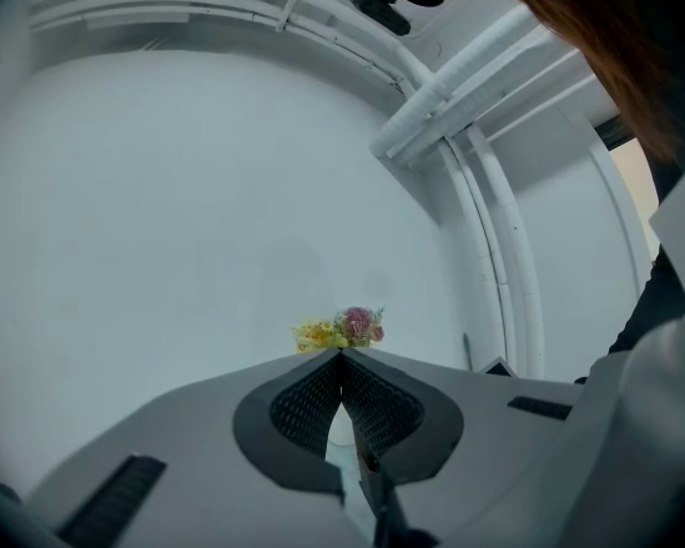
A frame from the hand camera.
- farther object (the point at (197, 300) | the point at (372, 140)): The point at (372, 140)
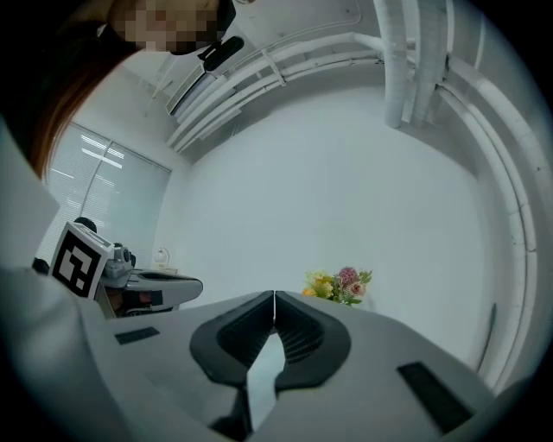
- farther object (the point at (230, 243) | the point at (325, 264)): The point at (230, 243)
